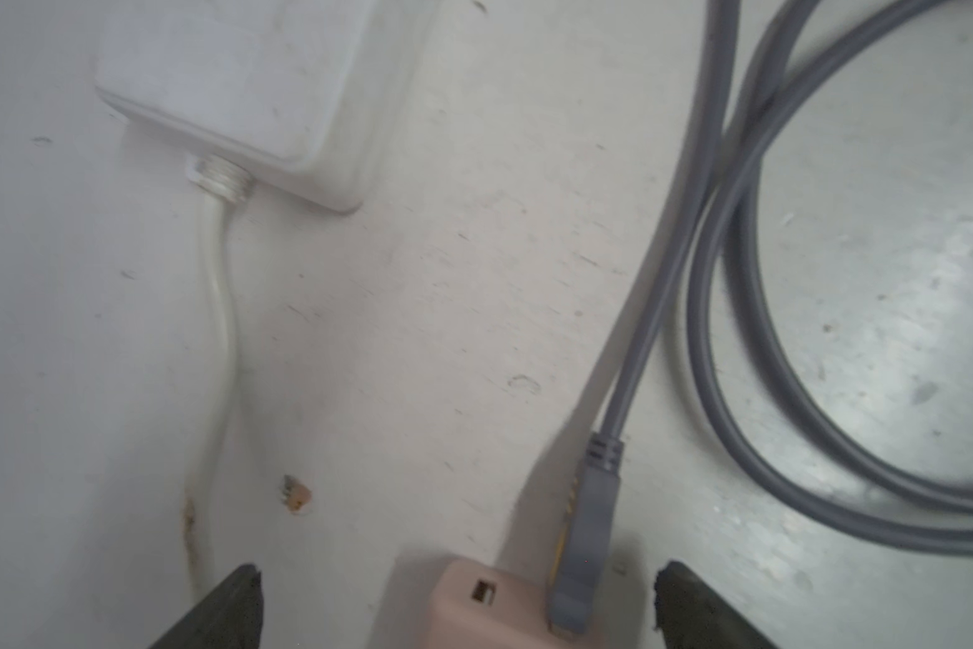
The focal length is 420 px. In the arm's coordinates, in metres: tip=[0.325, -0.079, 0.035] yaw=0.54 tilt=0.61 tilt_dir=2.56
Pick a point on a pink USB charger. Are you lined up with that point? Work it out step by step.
Pink USB charger: at (493, 635)
Spot straight below the gripper: (465, 537)
Offset right in the image ~ 0.011 m
Offset up in the image ~ -0.011 m
Image right, in the arm's axes = (cos(yaw), sin(yaw)) = (cos(0.54), sin(0.54)) = (0.858, 0.514)
Image up, in the arm's axes = (-sin(yaw), cos(yaw)) = (-0.514, 0.858)
Move = offset right * image right + offset up * image up = 0.011 * (0.858, 0.514) + (-0.011) * (-0.514, 0.858) = (0.015, -0.004) m
Target = tip + move = (0.325, -0.079) + (0.015, -0.004) = (0.340, -0.083) m
Distance to move = sqrt(0.015**2 + (-0.004)**2) = 0.016 m
Lined up (within 0.02 m)? 0.016 < 0.02, so yes
